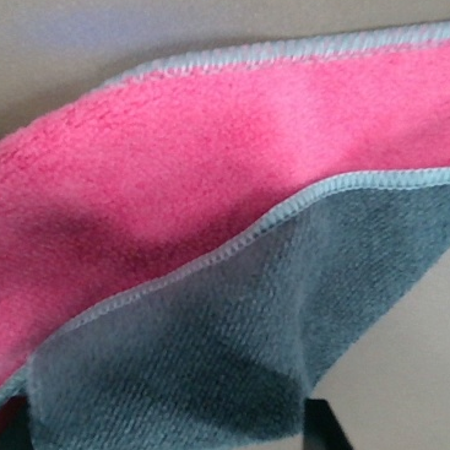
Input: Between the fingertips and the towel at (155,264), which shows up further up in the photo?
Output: the towel at (155,264)
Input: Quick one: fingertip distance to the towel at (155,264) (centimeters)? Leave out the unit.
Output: 5.4
